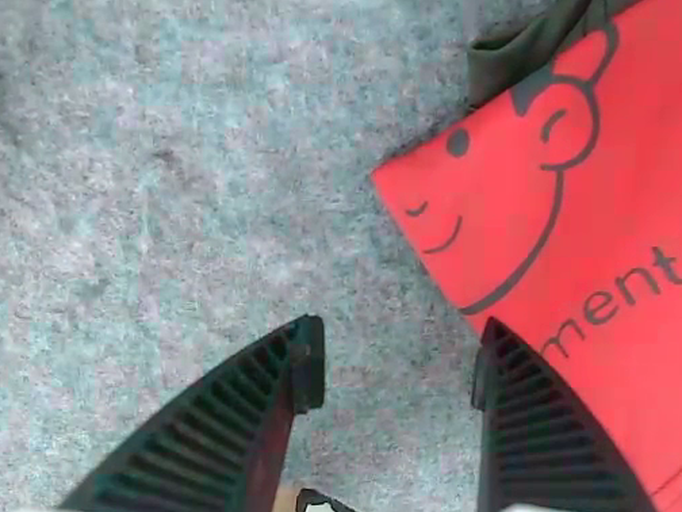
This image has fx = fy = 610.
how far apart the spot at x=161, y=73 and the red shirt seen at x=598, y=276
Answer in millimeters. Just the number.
158
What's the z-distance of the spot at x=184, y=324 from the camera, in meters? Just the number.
0.243
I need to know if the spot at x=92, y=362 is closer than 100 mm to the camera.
No.
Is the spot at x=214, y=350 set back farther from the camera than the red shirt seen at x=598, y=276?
Yes.
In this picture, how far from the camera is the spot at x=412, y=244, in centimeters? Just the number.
20.2
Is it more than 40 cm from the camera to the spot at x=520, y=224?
No.
